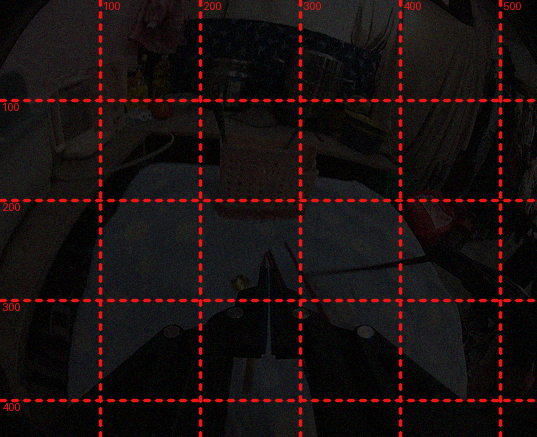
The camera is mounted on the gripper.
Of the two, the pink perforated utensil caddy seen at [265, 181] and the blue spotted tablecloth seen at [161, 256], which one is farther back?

the pink perforated utensil caddy

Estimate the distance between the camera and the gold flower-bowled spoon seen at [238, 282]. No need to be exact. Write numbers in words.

two hundred ninety-four millimetres

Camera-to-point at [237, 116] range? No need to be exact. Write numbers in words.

eight hundred thirty-eight millimetres

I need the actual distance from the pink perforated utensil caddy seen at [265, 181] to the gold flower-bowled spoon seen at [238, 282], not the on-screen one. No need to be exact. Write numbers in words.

one hundred eighty-one millimetres

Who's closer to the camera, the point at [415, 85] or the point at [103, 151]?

the point at [103, 151]

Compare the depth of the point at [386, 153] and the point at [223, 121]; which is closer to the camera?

the point at [223, 121]

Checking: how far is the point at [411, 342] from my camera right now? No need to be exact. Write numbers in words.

two hundred forty-six millimetres

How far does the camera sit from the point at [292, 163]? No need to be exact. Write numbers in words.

three hundred fifty-three millimetres

